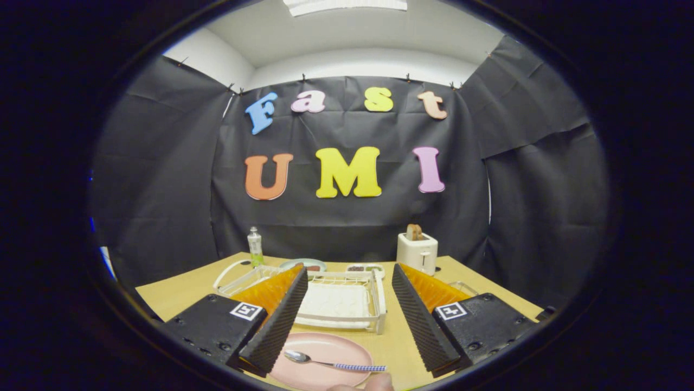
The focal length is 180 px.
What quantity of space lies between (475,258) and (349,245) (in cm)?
83.2

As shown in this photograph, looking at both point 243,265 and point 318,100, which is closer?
point 243,265

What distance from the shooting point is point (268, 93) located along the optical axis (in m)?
0.936

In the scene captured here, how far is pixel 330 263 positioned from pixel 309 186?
46.5 centimetres

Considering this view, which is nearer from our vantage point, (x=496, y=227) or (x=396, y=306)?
(x=396, y=306)

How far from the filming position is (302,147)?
36.31 inches

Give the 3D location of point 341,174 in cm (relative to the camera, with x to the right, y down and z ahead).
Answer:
(-5.7, -15.3, 91.7)

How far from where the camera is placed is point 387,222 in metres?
0.893

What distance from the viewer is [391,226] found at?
35.13 inches

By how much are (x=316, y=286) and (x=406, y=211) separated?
0.629 meters

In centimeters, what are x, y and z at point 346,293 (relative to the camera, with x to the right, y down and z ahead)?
(-1.8, 32.6, 45.9)

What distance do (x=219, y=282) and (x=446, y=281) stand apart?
81.3 cm

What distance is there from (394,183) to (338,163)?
32.4 cm

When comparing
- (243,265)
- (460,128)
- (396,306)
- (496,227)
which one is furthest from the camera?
(460,128)

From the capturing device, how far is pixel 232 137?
34.95 inches

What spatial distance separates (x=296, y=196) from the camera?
0.900 metres

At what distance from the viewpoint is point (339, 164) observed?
92.1cm

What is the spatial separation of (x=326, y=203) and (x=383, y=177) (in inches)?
13.54

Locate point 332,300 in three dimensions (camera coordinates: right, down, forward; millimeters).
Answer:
(-56, 325, 412)

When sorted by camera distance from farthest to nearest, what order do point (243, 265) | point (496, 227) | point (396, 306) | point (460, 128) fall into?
1. point (460, 128)
2. point (496, 227)
3. point (243, 265)
4. point (396, 306)

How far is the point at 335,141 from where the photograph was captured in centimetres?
92.9

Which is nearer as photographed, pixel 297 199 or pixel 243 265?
pixel 243 265

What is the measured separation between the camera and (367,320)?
0.255 m
